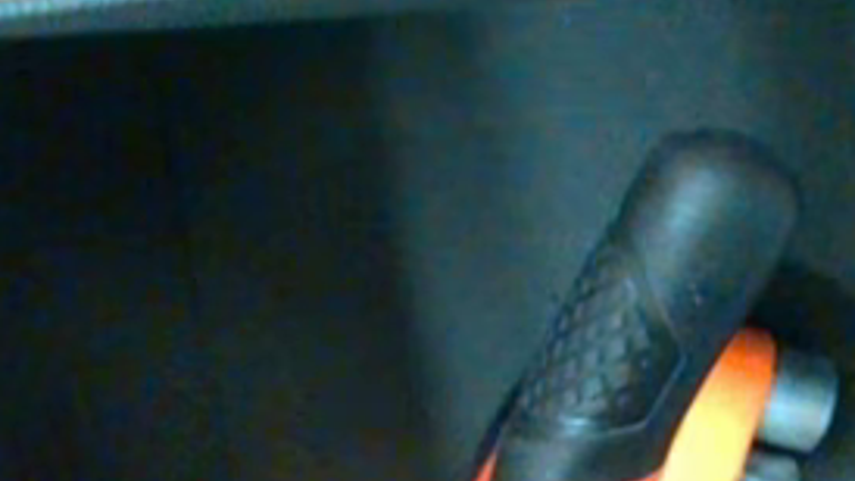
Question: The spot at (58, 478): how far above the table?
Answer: 4.9 cm

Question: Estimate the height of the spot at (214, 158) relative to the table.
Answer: 0.0 cm

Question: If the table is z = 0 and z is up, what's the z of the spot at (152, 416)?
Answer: 2.4 cm

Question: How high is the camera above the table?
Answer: 16.8 cm

